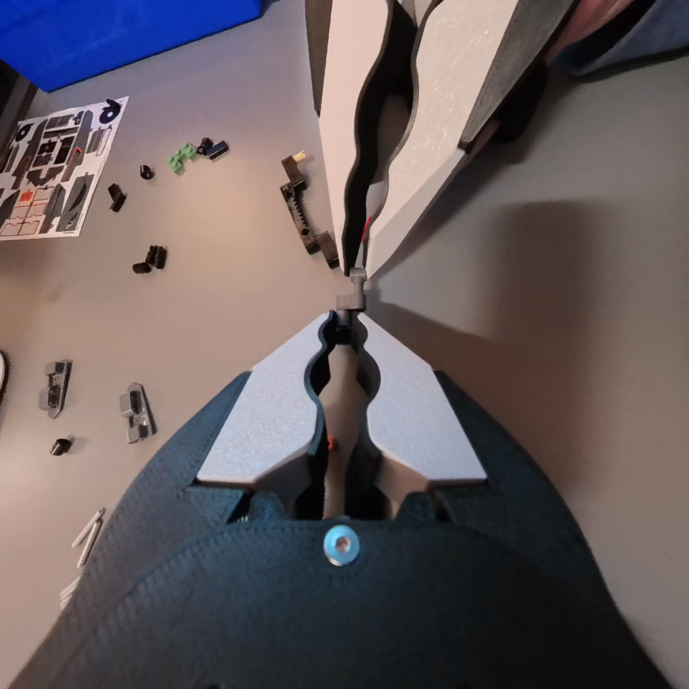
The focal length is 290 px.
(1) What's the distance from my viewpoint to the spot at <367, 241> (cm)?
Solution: about 13.0cm
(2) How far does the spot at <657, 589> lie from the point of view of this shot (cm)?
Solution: about 10.4cm
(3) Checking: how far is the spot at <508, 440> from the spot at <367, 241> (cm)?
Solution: about 9.6cm
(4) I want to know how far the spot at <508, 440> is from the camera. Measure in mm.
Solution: about 72mm
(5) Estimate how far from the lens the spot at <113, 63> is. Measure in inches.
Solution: about 11.3in
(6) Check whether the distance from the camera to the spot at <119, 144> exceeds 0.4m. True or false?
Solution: false
